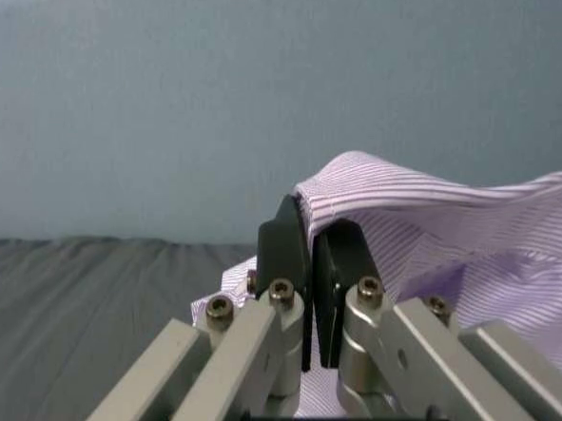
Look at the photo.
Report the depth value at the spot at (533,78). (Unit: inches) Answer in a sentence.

The spot at (533,78) has a depth from the camera of 14.7 inches.

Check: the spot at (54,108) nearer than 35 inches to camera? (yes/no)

yes

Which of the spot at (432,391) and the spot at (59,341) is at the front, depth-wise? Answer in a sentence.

In the depth comparison of the spot at (432,391) and the spot at (59,341), the closer one is the spot at (432,391).

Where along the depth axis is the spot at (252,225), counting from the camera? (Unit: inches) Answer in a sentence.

From the lens, the spot at (252,225) is about 21.8 inches away.

